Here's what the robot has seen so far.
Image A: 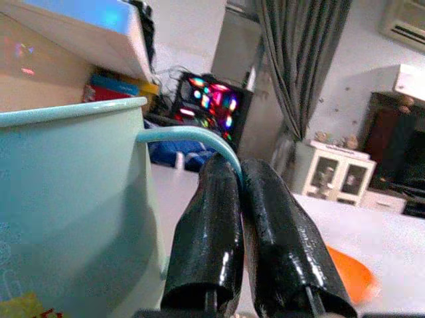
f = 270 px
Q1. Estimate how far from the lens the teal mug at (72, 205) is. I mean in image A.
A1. Close to 0.079 metres.

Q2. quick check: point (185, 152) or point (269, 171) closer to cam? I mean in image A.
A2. Point (269, 171), I think.

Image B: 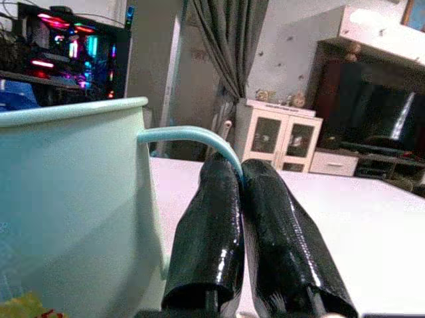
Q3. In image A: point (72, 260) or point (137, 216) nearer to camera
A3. Point (72, 260) is in front.

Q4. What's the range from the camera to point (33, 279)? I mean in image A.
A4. About 0.075 metres from the camera.

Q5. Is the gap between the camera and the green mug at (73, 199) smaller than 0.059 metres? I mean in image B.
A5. No.

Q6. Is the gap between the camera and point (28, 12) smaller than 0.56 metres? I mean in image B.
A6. No.

